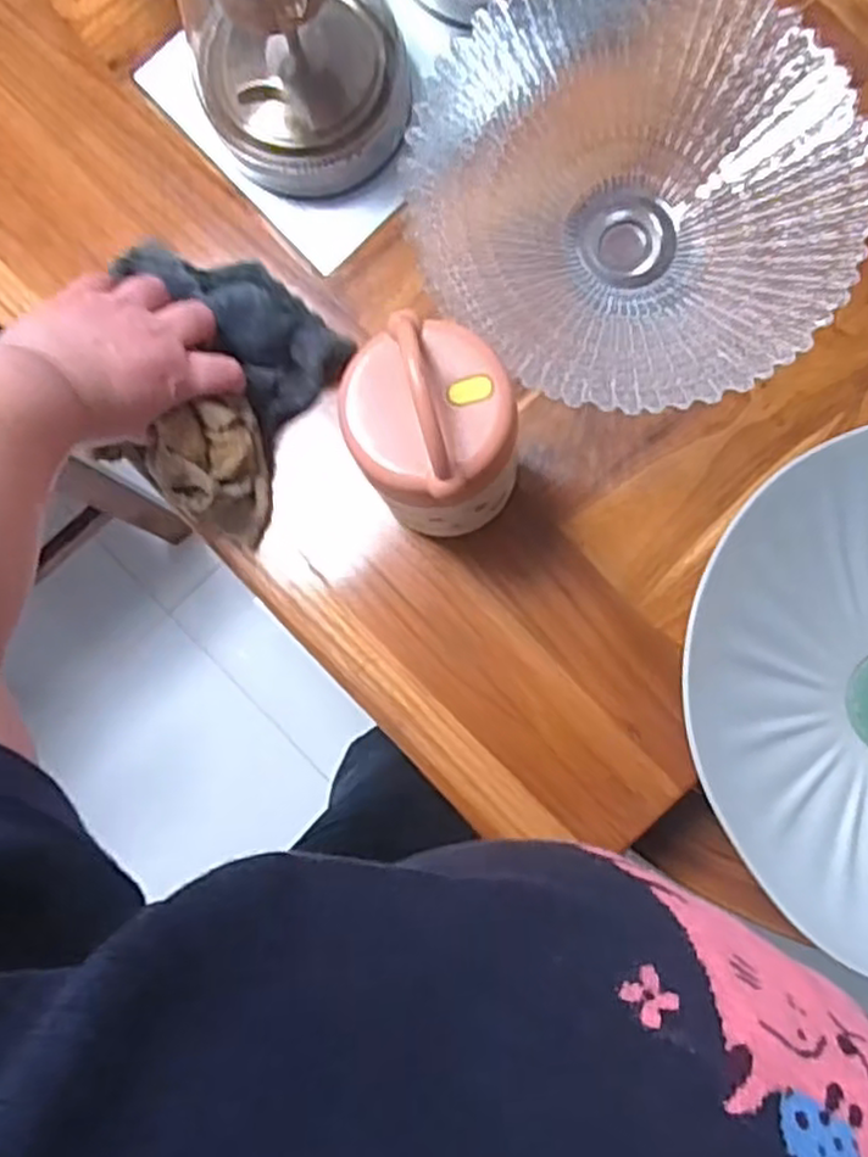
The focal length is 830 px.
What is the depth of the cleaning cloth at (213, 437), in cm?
54.4
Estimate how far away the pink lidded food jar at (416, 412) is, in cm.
48.0
